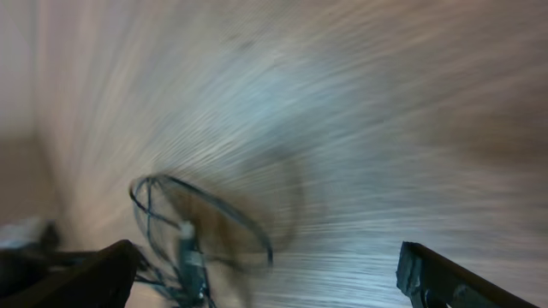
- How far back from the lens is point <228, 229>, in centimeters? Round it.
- That's 24 cm.
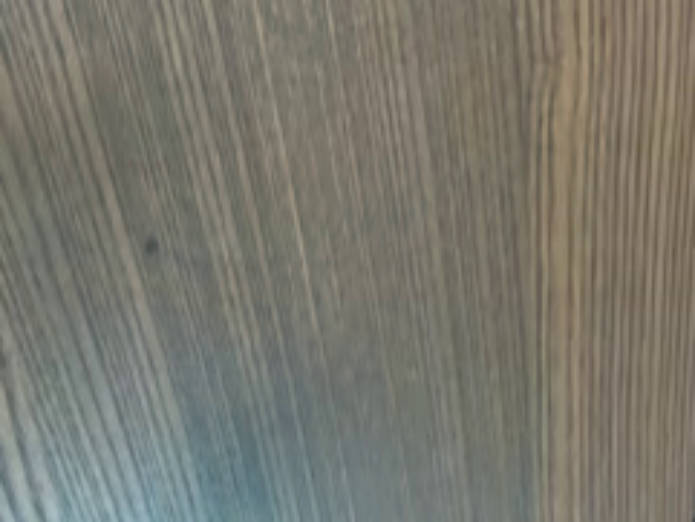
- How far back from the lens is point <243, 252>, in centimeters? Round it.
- That's 20 cm.
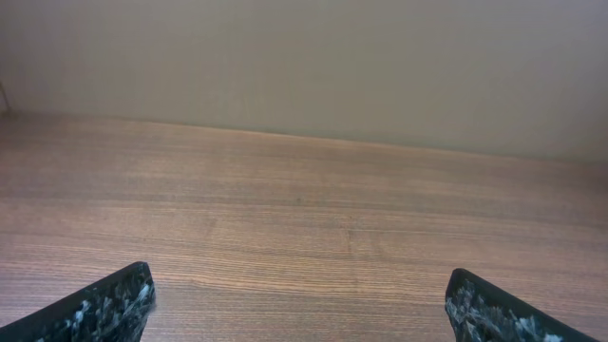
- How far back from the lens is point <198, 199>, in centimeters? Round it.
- That's 41 cm.
